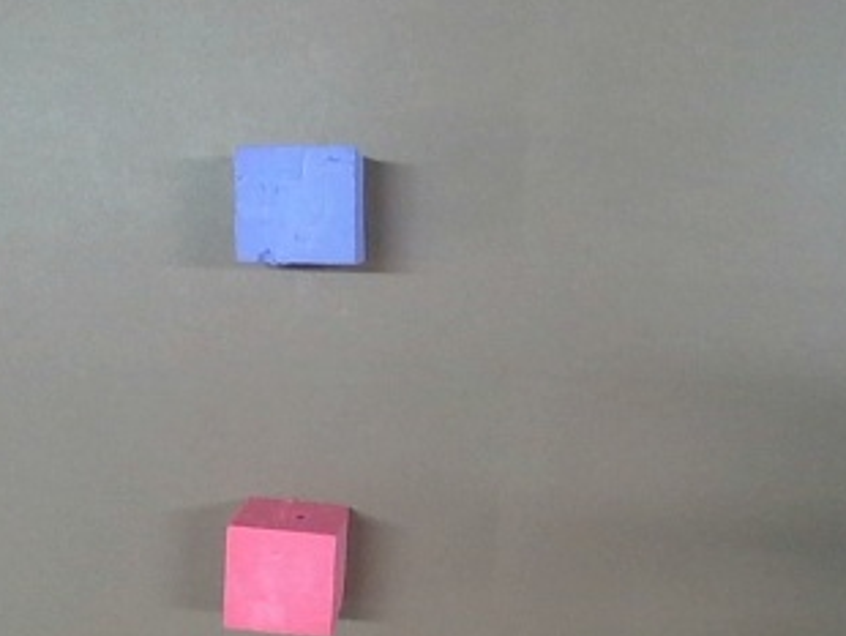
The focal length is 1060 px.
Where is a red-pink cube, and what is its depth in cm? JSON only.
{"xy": [282, 541], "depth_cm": 57.1}
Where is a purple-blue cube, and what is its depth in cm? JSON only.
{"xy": [301, 192], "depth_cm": 53.7}
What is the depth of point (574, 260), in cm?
59.3
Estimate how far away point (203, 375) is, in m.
0.615
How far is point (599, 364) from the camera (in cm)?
60.3
